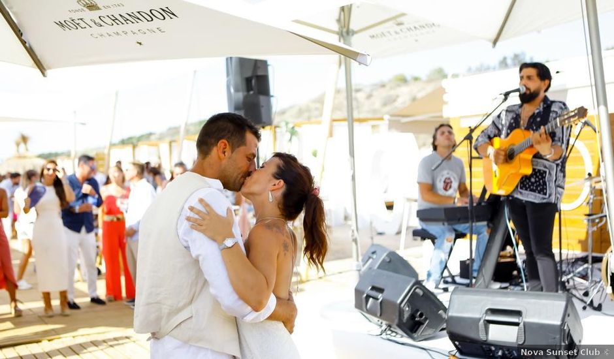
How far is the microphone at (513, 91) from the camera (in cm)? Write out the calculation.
Edges: (499, 94), (526, 89)
Physical size across the line of sight ≈ 20.5 cm
Size in pixels = sqrt((526 - 499)^2 + (94 - 89)^2) = 27 px
Focal length ≈ 600 px
Depth = focal length * physical size / size in pixels = 600 * 20.5 / 27 = 455.6 cm
